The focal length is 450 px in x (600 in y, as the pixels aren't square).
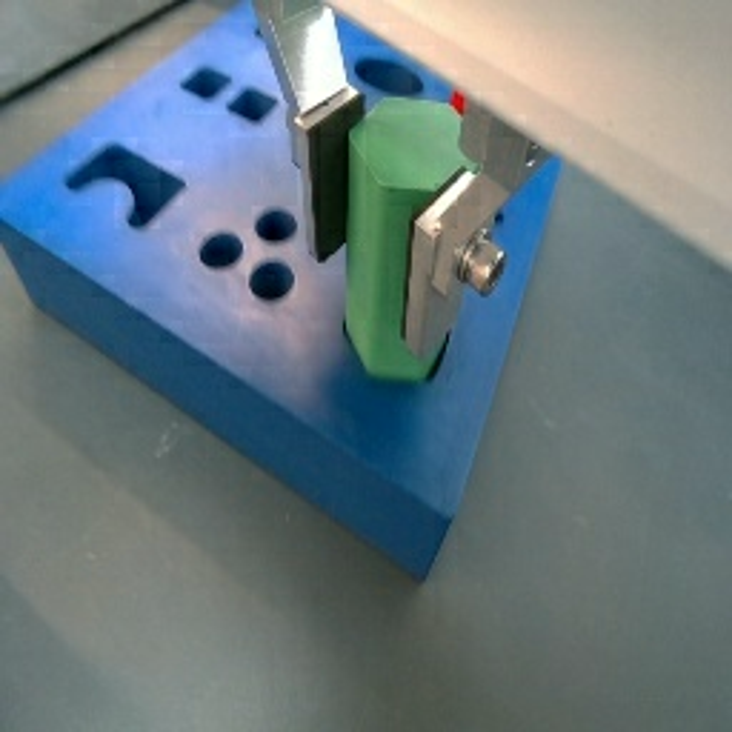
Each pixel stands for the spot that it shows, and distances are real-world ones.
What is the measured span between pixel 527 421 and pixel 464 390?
0.073 metres

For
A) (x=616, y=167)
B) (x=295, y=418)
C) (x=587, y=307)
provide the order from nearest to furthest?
(x=616, y=167)
(x=295, y=418)
(x=587, y=307)

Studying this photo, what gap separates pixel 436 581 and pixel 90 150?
22.6 centimetres

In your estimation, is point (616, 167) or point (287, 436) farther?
point (287, 436)

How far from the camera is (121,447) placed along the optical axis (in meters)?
0.203

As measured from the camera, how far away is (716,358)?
0.254 meters

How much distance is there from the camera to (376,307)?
0.153 m

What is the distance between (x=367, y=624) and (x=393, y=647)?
0.012m

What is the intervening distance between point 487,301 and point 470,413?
4.6cm

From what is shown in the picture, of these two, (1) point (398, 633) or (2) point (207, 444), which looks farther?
(2) point (207, 444)

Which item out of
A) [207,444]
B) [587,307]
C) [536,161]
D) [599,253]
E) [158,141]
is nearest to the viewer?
[536,161]

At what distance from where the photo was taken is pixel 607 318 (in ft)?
0.863

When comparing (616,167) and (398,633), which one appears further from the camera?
(398,633)

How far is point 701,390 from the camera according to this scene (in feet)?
0.798

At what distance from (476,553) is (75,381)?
19.9 cm

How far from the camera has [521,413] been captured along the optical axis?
0.227 meters

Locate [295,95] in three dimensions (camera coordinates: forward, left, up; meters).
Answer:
(0.131, 0.018, 0.060)

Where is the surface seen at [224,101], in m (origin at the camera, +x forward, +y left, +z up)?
(0.250, 0.075, 0.112)

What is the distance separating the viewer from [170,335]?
0.176 metres

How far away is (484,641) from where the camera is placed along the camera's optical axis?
175mm

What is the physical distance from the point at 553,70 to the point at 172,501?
18.5 cm

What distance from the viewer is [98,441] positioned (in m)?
0.203

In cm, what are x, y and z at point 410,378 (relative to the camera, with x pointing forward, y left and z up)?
(16.8, -2.0, -0.4)
